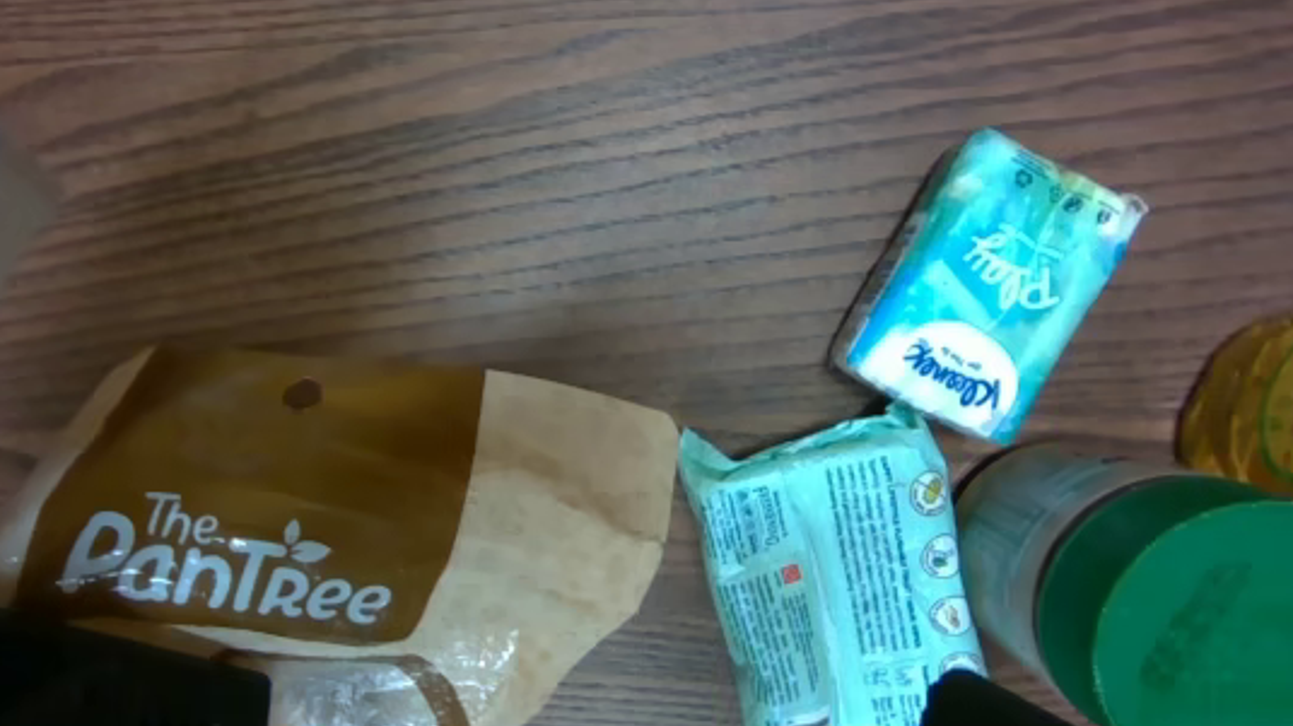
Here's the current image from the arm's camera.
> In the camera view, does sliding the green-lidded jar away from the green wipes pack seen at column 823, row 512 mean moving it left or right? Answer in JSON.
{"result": "right"}
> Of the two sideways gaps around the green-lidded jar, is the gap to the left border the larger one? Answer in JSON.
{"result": "yes"}
